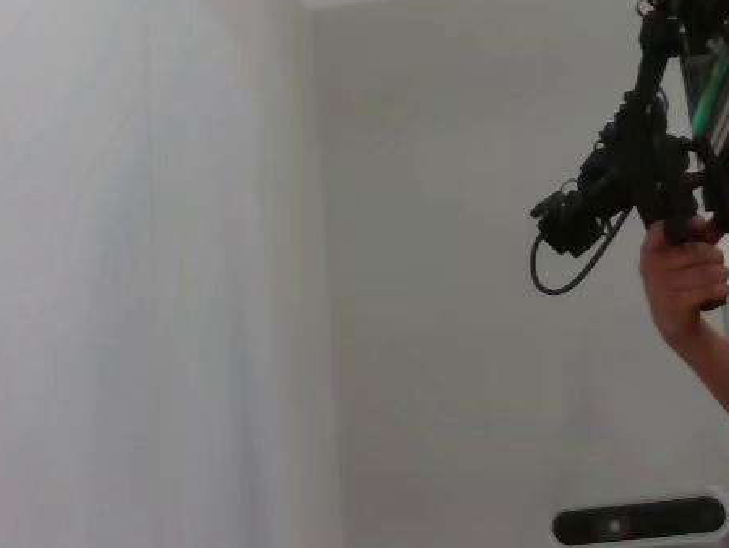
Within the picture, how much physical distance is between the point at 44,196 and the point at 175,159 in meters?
0.298

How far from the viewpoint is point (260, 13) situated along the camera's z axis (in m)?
1.479

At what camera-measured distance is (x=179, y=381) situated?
39.83 inches

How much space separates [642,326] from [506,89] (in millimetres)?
474

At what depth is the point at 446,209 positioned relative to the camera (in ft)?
5.635

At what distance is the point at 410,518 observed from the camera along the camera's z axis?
161.1 centimetres

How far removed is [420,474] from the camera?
1.624 metres

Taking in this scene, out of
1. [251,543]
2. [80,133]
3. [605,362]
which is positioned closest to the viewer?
[80,133]

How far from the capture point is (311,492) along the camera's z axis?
4.782 ft

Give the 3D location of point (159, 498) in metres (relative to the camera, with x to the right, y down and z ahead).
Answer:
(-0.194, 0.213, 0.935)

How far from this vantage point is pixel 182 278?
3.461 ft

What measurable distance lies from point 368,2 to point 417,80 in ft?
0.597

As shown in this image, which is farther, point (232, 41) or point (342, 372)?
point (342, 372)

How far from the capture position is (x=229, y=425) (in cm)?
114.3

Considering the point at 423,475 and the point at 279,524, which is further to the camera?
the point at 423,475

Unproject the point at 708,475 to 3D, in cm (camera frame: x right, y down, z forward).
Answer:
(53.5, 31.4, 155.8)

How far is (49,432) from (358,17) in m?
1.242

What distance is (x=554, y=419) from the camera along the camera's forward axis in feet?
5.289

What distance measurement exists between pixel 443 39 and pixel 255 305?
0.735 m

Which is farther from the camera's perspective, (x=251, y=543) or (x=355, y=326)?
(x=355, y=326)

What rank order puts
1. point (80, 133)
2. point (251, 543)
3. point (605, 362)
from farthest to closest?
point (605, 362) → point (251, 543) → point (80, 133)

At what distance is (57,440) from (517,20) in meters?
1.271

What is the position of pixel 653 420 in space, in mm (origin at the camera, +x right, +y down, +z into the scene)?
(460, 234, 1589)
